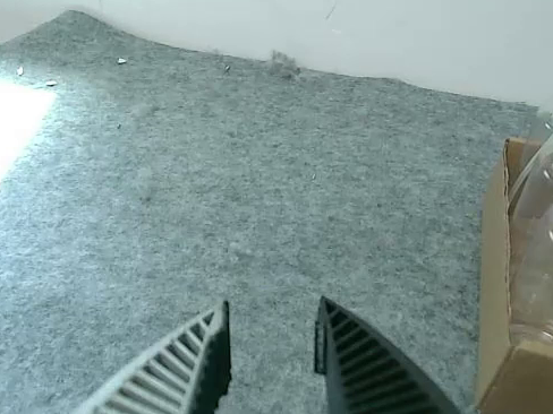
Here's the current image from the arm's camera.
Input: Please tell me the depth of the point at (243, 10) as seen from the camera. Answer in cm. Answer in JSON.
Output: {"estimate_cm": 55.4}
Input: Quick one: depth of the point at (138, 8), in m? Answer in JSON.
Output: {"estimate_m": 0.596}
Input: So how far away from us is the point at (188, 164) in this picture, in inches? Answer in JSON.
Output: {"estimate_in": 15.5}
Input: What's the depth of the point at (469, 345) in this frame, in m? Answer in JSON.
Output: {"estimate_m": 0.285}
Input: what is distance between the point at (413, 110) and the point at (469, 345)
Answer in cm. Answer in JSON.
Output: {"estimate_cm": 24.4}
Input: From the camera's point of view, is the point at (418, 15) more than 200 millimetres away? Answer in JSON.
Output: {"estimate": true}
